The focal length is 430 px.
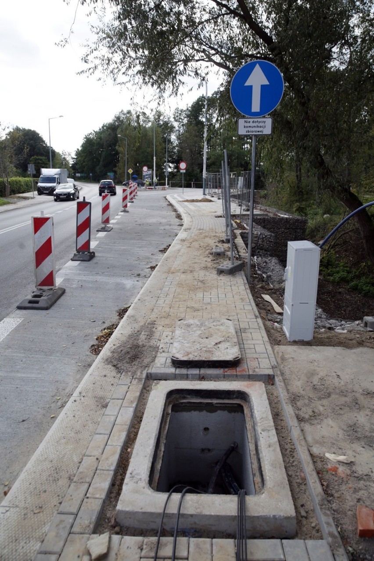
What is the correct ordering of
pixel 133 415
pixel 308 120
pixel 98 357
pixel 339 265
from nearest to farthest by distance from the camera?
1. pixel 133 415
2. pixel 98 357
3. pixel 308 120
4. pixel 339 265

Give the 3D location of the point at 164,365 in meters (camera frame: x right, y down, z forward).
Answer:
(-0.22, 0.86, 4.37)

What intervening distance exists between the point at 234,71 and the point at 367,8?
290cm

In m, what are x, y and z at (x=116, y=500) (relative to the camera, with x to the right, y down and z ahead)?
(-0.44, 1.36, 2.68)

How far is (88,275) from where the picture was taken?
8867mm

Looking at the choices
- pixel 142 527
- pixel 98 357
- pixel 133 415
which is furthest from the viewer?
pixel 98 357

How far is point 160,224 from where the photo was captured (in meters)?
17.9

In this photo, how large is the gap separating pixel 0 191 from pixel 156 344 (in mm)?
34911

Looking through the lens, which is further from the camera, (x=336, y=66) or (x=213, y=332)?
(x=336, y=66)

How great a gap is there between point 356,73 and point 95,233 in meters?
9.26

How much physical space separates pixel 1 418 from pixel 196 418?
170 cm

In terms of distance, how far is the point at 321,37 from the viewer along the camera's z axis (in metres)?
8.48

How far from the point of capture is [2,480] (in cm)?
303

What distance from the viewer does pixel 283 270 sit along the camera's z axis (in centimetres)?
1080

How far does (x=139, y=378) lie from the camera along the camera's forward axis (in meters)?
4.17

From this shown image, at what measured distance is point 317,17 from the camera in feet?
27.8

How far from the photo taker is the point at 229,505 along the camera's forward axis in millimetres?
2559

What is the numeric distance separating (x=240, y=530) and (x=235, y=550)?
0.12m

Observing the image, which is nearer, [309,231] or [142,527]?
[142,527]

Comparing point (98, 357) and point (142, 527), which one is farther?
point (98, 357)

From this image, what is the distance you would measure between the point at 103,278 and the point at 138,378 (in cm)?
482

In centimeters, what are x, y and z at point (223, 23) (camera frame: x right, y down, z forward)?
(85, -605, 1019)

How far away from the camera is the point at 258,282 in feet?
28.8
